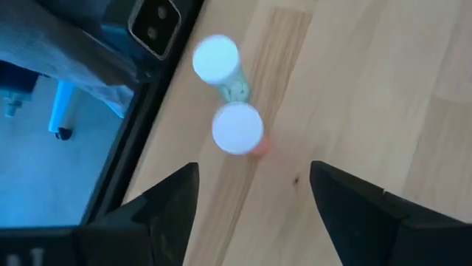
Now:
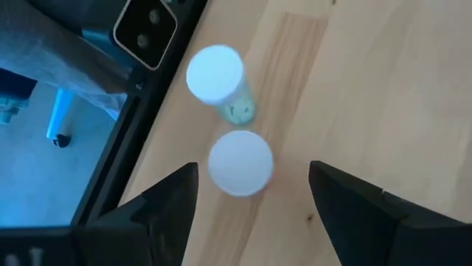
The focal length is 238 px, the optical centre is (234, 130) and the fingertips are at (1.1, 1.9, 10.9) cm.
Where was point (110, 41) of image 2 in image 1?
[126, 34]
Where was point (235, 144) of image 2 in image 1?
[234, 114]
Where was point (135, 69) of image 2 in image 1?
[145, 58]
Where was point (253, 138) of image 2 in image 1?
[248, 109]
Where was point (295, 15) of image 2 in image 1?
[284, 9]
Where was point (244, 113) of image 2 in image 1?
[240, 94]
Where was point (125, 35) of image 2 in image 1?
[138, 28]
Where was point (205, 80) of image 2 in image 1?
[209, 64]
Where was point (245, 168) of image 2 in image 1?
[242, 132]
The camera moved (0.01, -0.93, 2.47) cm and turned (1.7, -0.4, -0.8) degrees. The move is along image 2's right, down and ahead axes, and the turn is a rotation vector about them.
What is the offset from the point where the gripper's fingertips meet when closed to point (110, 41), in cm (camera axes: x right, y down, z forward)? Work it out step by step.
Same point in image 1: (126, 34)
Lens distortion: small
Without the rotation = (126, 34) rotated by (-1.7, 0.4, 0.8) degrees = (131, 41)
Parallax in x = 131 - 110 = 21 px
Pixels from centre = 131 - 234 = -103 px
Depth = (focal length * move right - pixels from centre * move ahead) / parallax = (238 * 0.01 - (-103) * 2.47) / 21 = (2.38 - (-254.41)) / 21 = 256.79 / 21 = 12.2 cm
Right of the camera = (x - centre x) * depth / focal length = (110 - 234) * 12.2 / 238 = -6.4 cm
Down from the camera = (y - centre y) * depth / focal length = (41 - 130) * 12.2 / 238 = -4.6 cm
From the fingertips = (right, down, depth) - fingertips = (-6.4, -4.6, 12.2) - (1.1, 1.9, 10.9) = (-7.5, -6.5, 1.3) cm
If I closed now, would that point be between the fingertips? no
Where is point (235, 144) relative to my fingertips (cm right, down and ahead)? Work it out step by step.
Same point in image 1: (234, 114)
Lens distortion: small
Without the rotation = (234, 114) rotated by (-1.7, 0.4, 0.8) degrees = (236, 121)
Parallax in y = 121 - 144 = -23 px
Pixels from centre = 121 - 130 = -9 px
Depth = (focal length * move down - pixels from centre * move ahead) / parallax = (238 * (-0.93) - (-9) * 2.47) / (-23) = (-221.34 - (-22.23)) / (-23) = -199.11 / (-23) = 8.7 cm
Right of the camera = (x - centre x) * depth / focal length = (235 - 234) * 8.7 / 238 = 0.0 cm
Down from the camera = (y - centre y) * depth / focal length = (144 - 130) * 8.7 / 238 = 0.5 cm
From the fingertips = (right, down, depth) - fingertips = (0.0, 0.5, 8.7) - (1.1, 1.9, 10.9) = (-1.1, -1.4, -2.2) cm
If I closed now, would that point be between the fingertips? no
